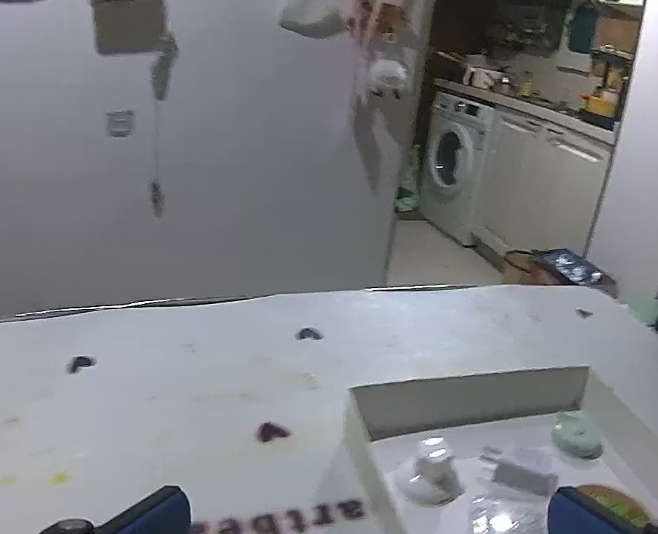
Seen from the camera, the spot at pixel (380, 130) lies at a depth of 4ft.
Of the two, the spot at pixel (48, 205) and the spot at pixel (65, 419), the farther is the spot at pixel (48, 205).
The z-distance from the camera to the spot at pixel (507, 25) is 11ft.
Measured from the camera, the spot at pixel (465, 37) is 11ft away.
Measured from the camera, the spot at pixel (287, 157) is 4ft away.
The spot at pixel (543, 88) lies at roughly 10ft from the camera.
The direct distance between the spot at pixel (507, 25) and the spot at pixel (287, 157) works out to 9ft.
Going straight from the spot at pixel (65, 419) to the spot at pixel (543, 88) covers 10ft.
